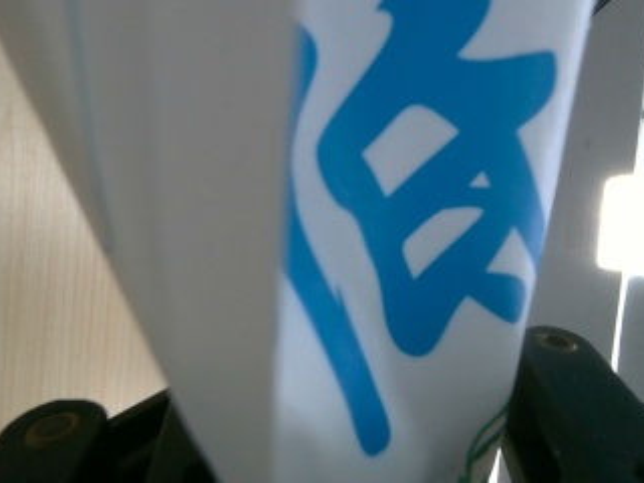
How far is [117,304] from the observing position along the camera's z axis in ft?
0.905

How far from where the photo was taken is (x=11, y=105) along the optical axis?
17.4 centimetres

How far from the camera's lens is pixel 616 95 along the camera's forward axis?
4.442 feet

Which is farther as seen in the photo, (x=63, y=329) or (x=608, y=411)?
(x=63, y=329)

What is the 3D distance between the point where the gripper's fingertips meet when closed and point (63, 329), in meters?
0.182

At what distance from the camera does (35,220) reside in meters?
0.193

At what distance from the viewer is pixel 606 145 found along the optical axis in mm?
1380

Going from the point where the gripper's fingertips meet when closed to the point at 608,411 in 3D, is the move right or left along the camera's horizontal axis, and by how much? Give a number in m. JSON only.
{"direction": "right", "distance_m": 0.030}

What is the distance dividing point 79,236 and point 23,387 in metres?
0.076

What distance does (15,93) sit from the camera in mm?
175

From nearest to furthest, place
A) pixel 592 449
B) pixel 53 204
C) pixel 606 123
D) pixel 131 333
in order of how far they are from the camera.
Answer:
pixel 592 449
pixel 53 204
pixel 131 333
pixel 606 123

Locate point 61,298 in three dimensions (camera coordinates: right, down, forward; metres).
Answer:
(-0.130, 0.029, 0.218)

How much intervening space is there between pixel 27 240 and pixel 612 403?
0.214m

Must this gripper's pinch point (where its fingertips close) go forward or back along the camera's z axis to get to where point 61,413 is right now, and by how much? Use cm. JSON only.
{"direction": "back", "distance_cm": 4.7}

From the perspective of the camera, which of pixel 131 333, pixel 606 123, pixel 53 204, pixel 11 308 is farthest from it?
pixel 606 123

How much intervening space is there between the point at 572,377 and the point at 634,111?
1.633 meters

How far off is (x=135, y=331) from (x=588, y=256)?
1533 millimetres

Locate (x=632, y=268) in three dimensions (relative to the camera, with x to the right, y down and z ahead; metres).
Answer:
(0.959, 0.084, 1.337)

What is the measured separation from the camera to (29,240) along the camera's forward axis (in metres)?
0.190

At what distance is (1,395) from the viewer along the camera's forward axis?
0.594 ft

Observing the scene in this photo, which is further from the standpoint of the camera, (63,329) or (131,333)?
(131,333)

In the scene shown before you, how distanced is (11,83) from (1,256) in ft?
0.226

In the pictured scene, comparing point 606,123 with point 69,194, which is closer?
point 69,194

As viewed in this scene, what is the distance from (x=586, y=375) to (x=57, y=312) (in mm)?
227

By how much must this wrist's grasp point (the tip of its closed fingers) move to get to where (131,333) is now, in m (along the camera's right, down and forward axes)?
(-0.139, 0.056, 0.186)

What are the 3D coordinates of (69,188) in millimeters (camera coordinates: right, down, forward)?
(-125, -26, 216)

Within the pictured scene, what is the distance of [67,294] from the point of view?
0.730 feet
